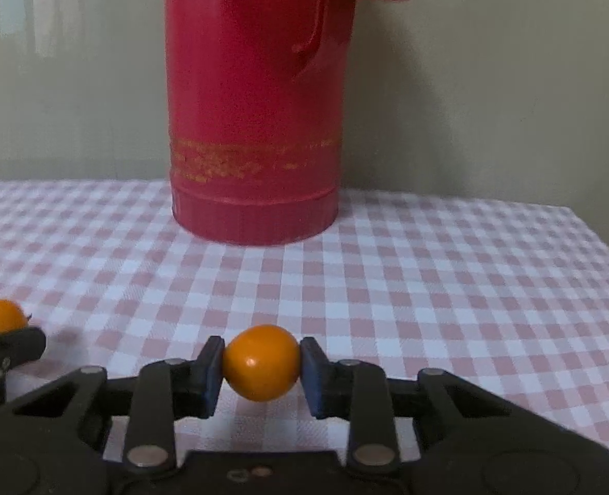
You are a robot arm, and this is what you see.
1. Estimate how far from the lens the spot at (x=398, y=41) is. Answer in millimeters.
345 millimeters.
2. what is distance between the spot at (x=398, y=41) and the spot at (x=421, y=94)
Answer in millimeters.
61 millimeters.
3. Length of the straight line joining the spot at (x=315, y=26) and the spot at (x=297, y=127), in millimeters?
77 millimeters.
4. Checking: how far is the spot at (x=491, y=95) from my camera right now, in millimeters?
369 millimeters.
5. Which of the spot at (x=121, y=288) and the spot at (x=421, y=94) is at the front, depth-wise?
The spot at (x=121, y=288).
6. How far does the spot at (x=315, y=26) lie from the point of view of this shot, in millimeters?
202 millimeters.
